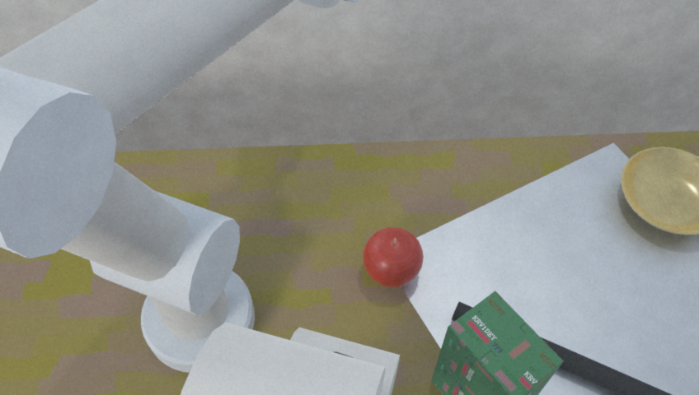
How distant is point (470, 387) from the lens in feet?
2.328

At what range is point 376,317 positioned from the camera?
2.808ft

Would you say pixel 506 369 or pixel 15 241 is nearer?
pixel 15 241

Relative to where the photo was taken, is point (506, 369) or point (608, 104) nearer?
point (506, 369)

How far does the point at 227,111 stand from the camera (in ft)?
4.754

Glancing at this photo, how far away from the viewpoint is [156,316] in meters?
0.819

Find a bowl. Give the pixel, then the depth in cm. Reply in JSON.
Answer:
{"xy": [663, 188], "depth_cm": 95.9}

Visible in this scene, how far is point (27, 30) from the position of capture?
1.238m

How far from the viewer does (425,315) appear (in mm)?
856

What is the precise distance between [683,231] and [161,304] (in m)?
0.679

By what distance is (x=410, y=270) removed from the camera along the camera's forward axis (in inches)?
32.77

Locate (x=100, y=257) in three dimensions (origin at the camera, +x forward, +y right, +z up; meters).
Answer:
(0.541, -0.200, -0.048)

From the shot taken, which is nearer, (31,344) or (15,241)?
(15,241)

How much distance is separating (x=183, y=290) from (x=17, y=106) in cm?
31.1

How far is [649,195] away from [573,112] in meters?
0.587

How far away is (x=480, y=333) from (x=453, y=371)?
82mm

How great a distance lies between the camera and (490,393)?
2.206 feet

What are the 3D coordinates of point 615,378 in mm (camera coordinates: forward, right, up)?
(785, 310, -212)
